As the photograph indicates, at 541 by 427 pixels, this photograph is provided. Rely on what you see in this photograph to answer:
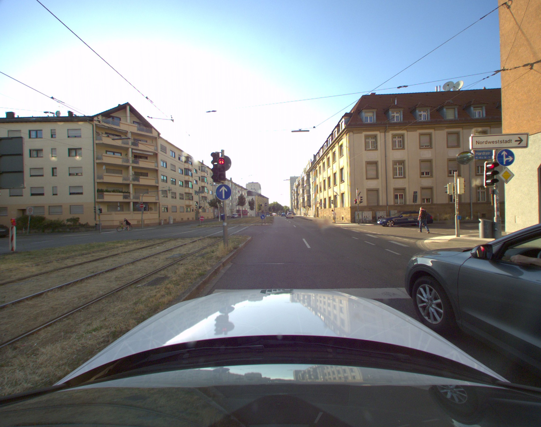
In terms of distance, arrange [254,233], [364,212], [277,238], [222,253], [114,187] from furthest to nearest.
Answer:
[114,187], [364,212], [254,233], [277,238], [222,253]

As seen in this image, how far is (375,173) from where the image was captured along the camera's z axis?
82.4 ft

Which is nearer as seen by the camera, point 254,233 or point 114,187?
point 254,233

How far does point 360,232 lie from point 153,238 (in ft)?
45.3

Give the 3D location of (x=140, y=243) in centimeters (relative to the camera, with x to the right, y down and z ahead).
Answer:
(-717, 164, 1086)

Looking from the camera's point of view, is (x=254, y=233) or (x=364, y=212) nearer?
(x=254, y=233)

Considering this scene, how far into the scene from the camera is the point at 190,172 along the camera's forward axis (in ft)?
156

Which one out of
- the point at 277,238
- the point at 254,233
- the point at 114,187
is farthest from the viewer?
the point at 114,187

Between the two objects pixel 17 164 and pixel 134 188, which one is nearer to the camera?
pixel 17 164

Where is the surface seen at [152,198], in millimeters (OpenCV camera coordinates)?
(-20004, -2173, 33156)

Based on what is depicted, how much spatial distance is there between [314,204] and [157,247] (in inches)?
1570

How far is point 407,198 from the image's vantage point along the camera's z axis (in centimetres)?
2483

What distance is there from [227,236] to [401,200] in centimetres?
2279

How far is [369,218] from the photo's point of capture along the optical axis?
24445 millimetres

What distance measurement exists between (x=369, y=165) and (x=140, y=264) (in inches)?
1016

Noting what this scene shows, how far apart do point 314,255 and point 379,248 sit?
3.10 m

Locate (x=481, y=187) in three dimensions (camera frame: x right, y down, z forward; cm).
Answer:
(2536, -297, 2479)

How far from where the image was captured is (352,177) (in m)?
25.0

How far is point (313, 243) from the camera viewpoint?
9.87 metres

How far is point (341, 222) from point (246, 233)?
15.8 metres

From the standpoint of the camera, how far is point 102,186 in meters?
30.5

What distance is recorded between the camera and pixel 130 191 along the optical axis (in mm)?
31197

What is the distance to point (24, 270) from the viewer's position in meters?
5.73
